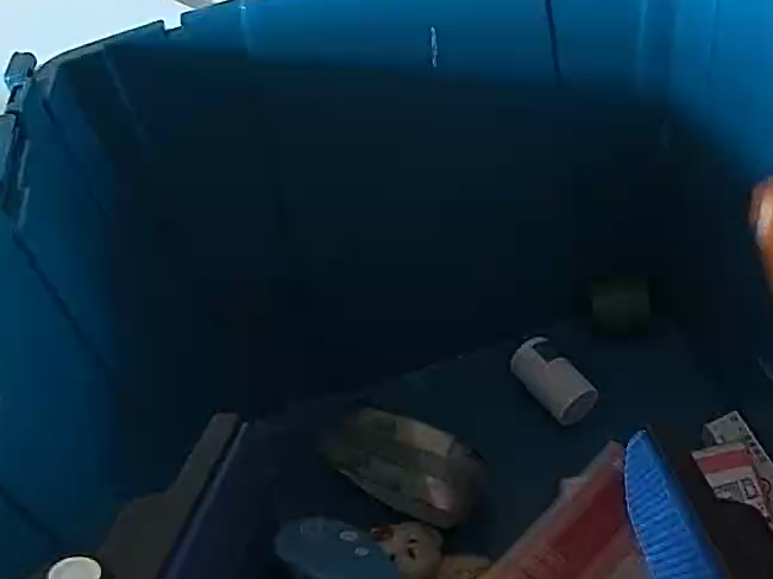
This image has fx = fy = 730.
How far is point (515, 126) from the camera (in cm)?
43.6
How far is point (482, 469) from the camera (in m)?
0.419
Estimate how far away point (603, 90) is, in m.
0.442
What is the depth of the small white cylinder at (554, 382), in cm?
50.1
